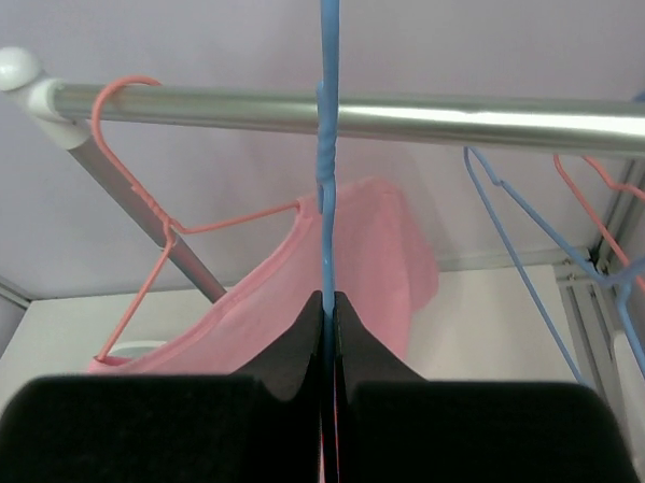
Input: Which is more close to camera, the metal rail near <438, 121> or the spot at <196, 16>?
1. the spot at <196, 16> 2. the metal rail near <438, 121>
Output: 2
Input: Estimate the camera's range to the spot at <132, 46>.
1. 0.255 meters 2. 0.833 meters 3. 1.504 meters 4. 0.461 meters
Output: 4
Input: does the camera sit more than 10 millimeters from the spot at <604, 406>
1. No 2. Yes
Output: 2
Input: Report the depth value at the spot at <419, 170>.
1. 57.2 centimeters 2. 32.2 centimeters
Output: 1
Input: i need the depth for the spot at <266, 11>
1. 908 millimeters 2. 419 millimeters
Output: 2
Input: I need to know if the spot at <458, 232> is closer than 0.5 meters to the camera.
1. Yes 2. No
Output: 2
